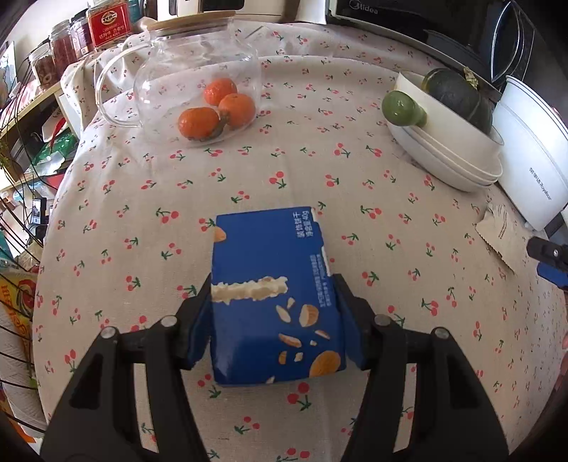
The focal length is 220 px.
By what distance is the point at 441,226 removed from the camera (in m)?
0.152

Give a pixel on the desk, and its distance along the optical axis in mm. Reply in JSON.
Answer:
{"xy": [355, 171], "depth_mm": 179}

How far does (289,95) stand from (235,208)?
19.0 centimetres

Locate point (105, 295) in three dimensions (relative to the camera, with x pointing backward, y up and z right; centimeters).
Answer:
(-10.7, -4.8, -11.3)

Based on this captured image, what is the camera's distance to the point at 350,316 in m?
0.078

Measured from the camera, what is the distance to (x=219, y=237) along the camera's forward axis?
10.9 cm

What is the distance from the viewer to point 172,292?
115 mm

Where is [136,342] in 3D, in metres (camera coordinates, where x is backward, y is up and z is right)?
(-0.063, -0.046, -0.054)

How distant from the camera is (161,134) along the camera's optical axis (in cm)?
19.1

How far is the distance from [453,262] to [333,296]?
0.419 feet

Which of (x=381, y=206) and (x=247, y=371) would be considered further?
(x=381, y=206)

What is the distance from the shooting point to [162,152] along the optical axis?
18.3cm

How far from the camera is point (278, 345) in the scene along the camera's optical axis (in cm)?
7.9

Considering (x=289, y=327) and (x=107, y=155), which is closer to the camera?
(x=289, y=327)

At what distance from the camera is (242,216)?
117 mm

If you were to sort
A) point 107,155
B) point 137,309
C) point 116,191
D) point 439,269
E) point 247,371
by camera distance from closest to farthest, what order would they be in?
point 247,371 → point 137,309 → point 439,269 → point 116,191 → point 107,155

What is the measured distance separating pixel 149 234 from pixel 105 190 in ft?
0.260

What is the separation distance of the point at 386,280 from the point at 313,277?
0.206 feet
